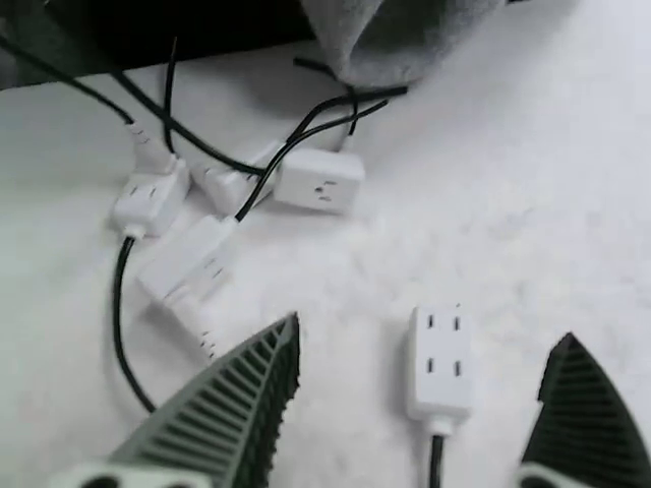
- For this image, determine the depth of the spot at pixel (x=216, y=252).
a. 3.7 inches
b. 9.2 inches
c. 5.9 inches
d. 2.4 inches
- b.
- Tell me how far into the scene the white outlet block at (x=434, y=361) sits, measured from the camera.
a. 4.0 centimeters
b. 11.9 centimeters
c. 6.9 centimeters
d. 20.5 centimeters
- d.
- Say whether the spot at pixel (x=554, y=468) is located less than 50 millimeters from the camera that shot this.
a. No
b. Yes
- a.
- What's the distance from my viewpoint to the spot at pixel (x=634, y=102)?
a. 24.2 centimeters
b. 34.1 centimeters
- b.
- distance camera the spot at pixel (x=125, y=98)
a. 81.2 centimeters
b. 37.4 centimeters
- b.
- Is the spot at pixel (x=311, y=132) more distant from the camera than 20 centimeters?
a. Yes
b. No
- a.
